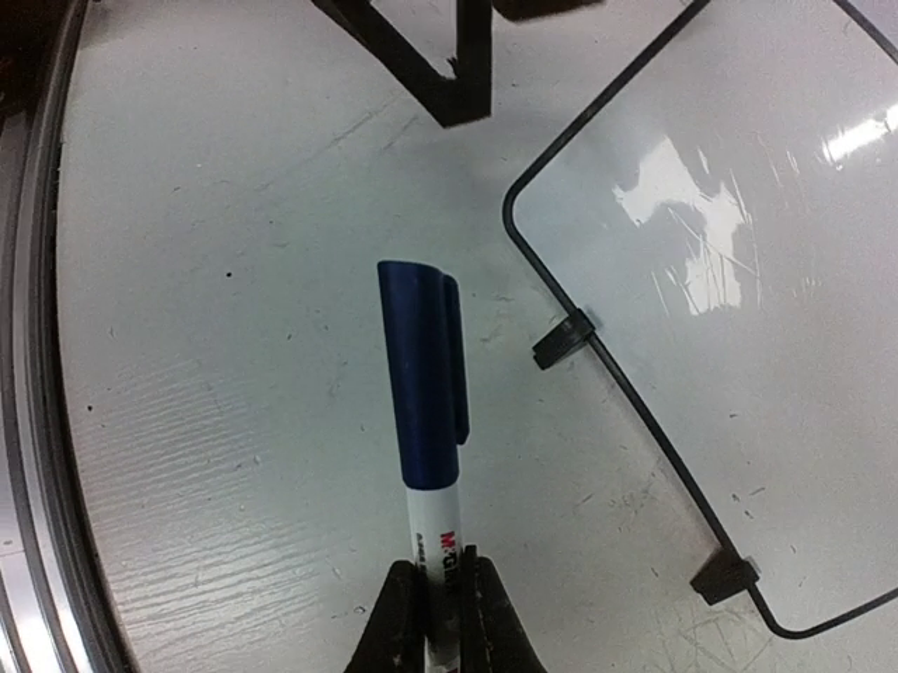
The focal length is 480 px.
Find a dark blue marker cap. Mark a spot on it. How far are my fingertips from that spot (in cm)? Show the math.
Where the fingertips would meet: pixel (449, 579), depth ≈ 9.4 cm
Dark blue marker cap: pixel (418, 297), depth ≈ 8.2 cm
Forward = object depth - fingertip depth = 8.2 - 9.4 = -1.2 cm
Right of the fingertips ≈ -0.6 cm
Down from the fingertips ≈ -5.8 cm
Straight-line distance = √(forward² + right² + down²) = √((-1.2)² + (-0.6)² + (-5.8)²) = 6.0 cm
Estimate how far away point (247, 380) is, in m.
0.22
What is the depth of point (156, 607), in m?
0.17
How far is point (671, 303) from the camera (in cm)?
20.5
